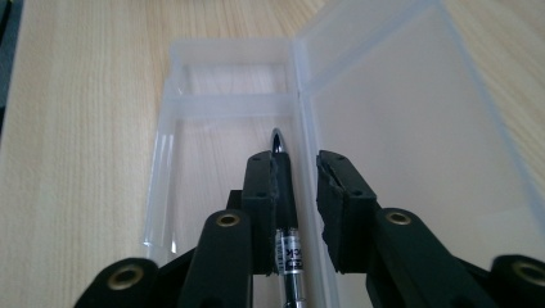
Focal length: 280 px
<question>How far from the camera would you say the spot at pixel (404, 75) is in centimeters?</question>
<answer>Approx. 18.5 centimetres.</answer>
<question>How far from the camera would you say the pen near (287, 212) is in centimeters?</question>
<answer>Approx. 11.0 centimetres.</answer>
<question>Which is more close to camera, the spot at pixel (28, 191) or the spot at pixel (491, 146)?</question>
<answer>The spot at pixel (28, 191).</answer>
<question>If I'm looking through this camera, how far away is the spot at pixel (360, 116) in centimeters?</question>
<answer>Approx. 16.8 centimetres.</answer>
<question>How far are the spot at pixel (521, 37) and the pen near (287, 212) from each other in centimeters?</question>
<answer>Approx. 22.9 centimetres.</answer>
